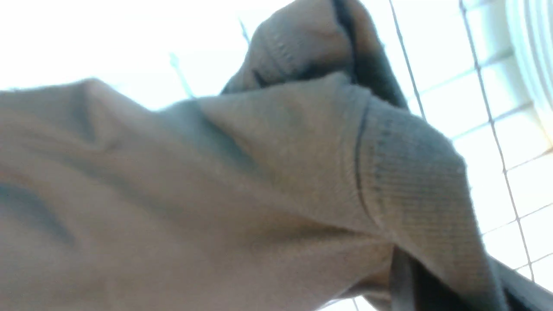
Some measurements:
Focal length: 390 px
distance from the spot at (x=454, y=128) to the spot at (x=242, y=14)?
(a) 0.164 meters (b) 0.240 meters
a
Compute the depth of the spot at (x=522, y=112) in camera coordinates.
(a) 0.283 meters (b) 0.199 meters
a
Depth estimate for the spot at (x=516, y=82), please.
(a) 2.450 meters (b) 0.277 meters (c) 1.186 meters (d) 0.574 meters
b
